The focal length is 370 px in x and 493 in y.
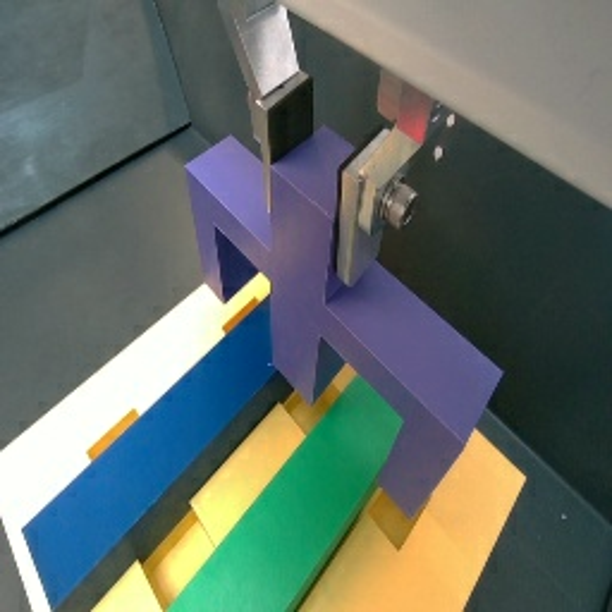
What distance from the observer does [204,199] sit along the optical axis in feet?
0.61

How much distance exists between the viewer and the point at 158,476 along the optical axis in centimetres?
19.2

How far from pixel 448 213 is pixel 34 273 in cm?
38.6

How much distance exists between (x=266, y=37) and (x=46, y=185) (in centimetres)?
39.3

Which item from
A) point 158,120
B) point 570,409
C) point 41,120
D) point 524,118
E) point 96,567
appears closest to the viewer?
point 524,118

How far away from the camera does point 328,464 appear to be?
19.7 cm

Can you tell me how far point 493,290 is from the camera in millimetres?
277

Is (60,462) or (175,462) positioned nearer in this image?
(175,462)

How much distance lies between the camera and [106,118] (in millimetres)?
440

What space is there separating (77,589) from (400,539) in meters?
0.17

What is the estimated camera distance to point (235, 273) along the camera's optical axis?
8.91 inches

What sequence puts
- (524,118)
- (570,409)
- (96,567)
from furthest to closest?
(570,409) > (96,567) > (524,118)

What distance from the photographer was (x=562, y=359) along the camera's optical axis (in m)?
0.26

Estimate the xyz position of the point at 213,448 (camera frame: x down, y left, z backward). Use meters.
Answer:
(0.060, 0.048, -0.209)

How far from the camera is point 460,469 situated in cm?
22.4

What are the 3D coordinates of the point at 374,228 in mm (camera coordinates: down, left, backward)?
(-18, -23, -116)

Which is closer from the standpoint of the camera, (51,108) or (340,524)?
(340,524)

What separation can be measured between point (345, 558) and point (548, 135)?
18.6cm

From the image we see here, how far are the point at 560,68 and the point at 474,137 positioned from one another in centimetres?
22.3

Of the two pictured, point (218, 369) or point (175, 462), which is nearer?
point (175, 462)

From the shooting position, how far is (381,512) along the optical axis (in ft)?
0.73

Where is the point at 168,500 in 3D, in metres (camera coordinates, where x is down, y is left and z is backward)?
(0.078, 0.069, -0.197)

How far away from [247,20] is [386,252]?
0.800ft
